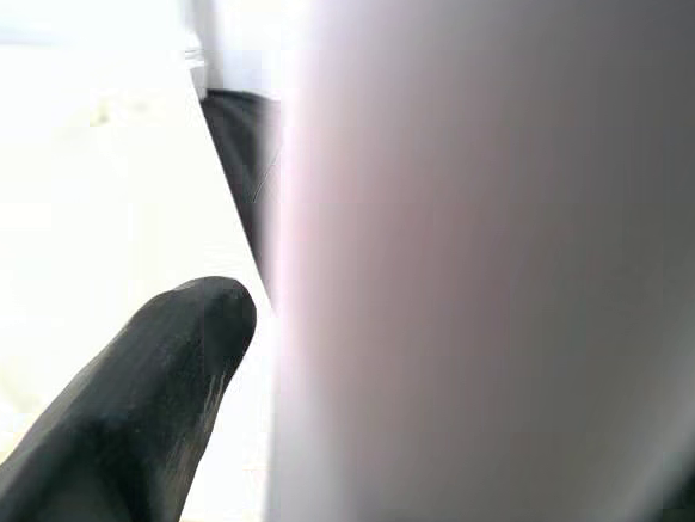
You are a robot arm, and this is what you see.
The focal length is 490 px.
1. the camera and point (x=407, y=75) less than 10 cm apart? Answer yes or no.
Yes.
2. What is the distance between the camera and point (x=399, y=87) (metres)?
Approximately 0.066 m.
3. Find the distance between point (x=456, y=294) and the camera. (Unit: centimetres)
Approximately 6.5 cm.
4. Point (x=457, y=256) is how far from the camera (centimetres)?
Close to 6.3 cm.
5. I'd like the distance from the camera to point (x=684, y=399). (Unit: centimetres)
Point (x=684, y=399) sits about 6.2 cm away.
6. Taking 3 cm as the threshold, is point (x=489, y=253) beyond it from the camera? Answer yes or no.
Yes.
